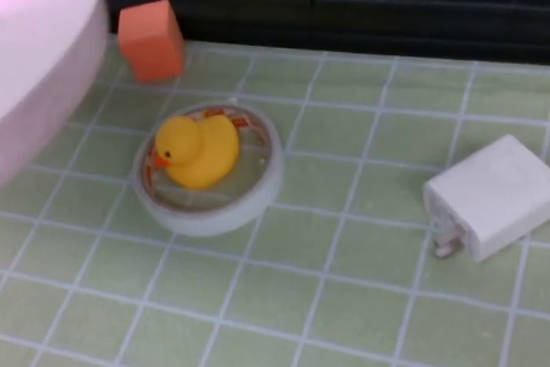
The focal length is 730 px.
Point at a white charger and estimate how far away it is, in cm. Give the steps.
Pixel: (497, 197)
Edges: (465, 158), (513, 240)
Span in the image = sqrt((513 - 465)^2 + (240 - 158)^2) = 95 px
Physical span: about 4.8 cm
Distance from the camera = focal length * physical span / span in the image = 730 * 4.8 / 95 = 36.9 cm
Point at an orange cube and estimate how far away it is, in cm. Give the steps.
Pixel: (149, 41)
Edges: (142, 5), (161, 81)
Span in the image = sqrt((161 - 142)^2 + (81 - 5)^2) = 78 px
Physical span: about 4.9 cm
Distance from the camera = focal length * physical span / span in the image = 730 * 4.9 / 78 = 45.9 cm
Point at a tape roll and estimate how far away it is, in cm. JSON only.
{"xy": [213, 223], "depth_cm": 41.4}
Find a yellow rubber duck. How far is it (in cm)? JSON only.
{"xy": [194, 148], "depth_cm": 41.4}
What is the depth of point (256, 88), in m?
0.470
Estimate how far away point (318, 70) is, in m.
0.467
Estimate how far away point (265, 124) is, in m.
0.434
